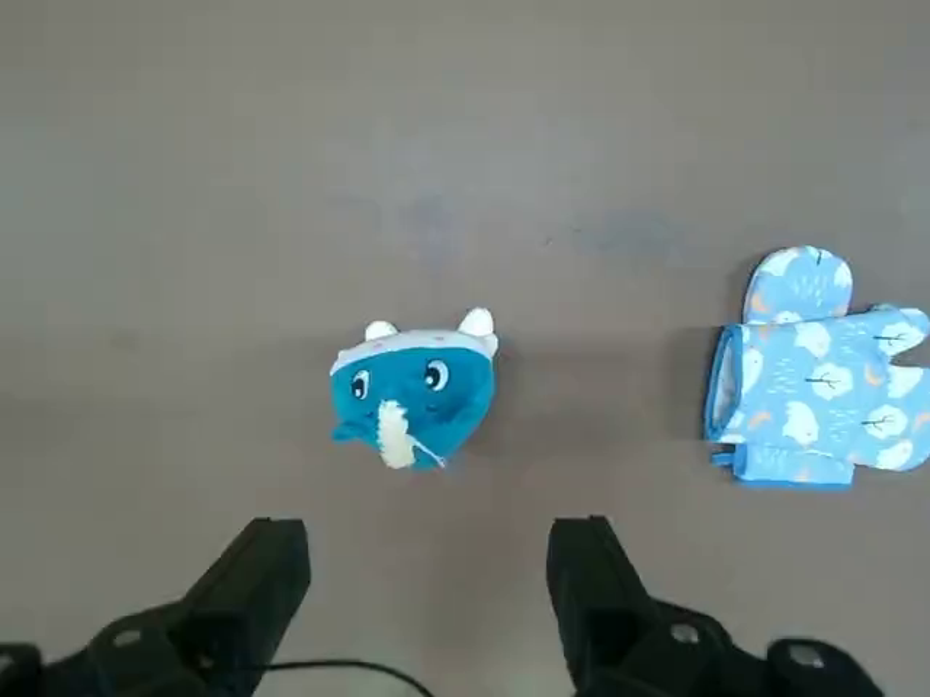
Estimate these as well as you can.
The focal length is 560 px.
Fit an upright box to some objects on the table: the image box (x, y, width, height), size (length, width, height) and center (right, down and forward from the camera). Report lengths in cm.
1. blue plush toy: [330, 308, 168, 161], [13.7, 10.7, 19.2], [-4.0, 3.1, 51.8] cm

